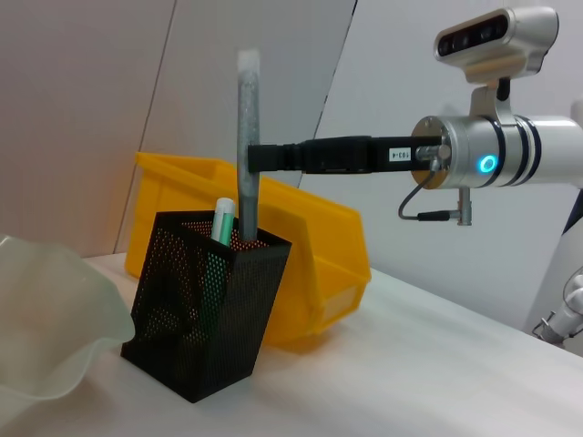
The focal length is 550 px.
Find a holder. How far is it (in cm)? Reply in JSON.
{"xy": [204, 318], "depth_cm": 36.1}
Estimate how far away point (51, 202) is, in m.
0.499
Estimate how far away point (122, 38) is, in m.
0.501
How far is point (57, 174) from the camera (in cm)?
49.4
